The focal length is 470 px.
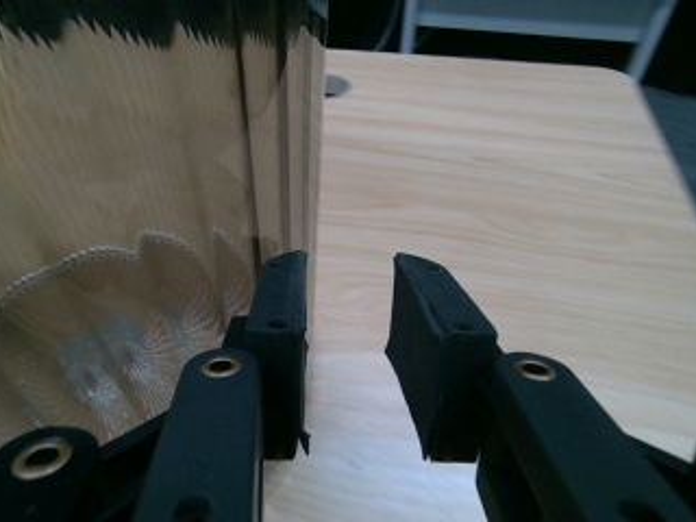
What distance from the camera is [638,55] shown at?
1580mm

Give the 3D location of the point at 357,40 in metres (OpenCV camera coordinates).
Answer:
(0.038, -0.920, 1.973)

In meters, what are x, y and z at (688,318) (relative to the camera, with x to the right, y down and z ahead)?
(0.152, 0.026, 0.224)

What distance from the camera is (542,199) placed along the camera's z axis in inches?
11.33

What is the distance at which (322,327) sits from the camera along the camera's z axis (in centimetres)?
21.4

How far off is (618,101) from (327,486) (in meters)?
0.366

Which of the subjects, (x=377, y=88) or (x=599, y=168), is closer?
(x=599, y=168)

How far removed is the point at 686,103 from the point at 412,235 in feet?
6.684

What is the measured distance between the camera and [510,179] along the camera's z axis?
0.992 feet

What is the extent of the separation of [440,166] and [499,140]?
56 mm

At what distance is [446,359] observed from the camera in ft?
0.248

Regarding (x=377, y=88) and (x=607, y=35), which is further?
(x=607, y=35)

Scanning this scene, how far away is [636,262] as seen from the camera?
0.821 feet

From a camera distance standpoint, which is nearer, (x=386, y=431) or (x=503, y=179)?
(x=386, y=431)

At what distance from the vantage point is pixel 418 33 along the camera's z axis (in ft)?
5.720

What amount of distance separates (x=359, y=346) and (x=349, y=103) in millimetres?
236

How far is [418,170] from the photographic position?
1.011 ft

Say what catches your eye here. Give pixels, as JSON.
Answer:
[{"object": "bin wall", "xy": [66, 218]}]
